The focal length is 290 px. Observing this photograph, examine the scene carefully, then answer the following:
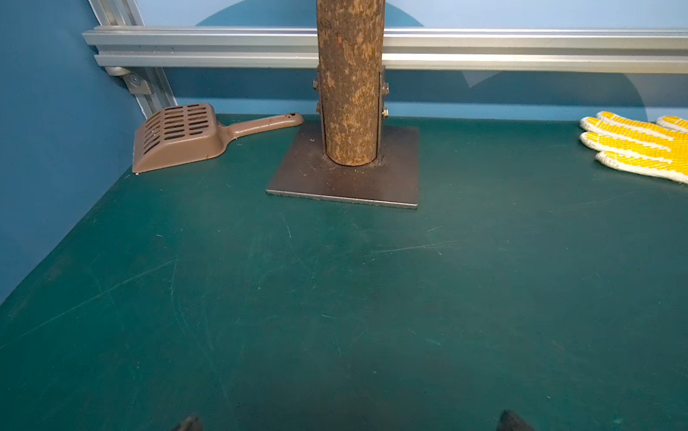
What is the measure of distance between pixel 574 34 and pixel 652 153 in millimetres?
142

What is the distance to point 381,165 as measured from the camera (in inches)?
11.92

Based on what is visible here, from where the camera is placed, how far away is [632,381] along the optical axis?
0.150 meters

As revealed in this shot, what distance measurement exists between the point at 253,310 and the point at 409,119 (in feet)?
0.990

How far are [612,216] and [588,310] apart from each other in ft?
0.352

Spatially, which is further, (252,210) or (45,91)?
(45,91)

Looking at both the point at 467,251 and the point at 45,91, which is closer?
the point at 467,251

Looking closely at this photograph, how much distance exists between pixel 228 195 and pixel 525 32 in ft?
1.134

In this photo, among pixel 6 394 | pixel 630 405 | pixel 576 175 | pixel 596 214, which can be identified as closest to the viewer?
pixel 630 405

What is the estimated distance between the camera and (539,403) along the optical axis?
0.144 meters

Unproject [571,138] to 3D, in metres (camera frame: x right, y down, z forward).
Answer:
(0.257, -0.079, 0.333)

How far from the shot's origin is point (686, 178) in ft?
0.883

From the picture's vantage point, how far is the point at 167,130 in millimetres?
335

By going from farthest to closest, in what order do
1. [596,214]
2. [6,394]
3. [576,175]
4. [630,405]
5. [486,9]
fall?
[486,9], [576,175], [596,214], [6,394], [630,405]

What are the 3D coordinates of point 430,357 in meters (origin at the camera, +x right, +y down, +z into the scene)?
(0.051, 0.078, 0.163)

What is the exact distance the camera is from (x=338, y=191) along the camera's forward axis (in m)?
0.276

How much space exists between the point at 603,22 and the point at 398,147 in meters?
0.267

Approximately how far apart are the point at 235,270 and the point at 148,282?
0.063m

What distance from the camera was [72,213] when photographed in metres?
0.297

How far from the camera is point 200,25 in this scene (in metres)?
0.383

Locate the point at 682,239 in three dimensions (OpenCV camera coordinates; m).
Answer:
(0.267, 0.018, 0.222)

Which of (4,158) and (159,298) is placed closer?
(159,298)

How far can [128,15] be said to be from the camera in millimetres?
369
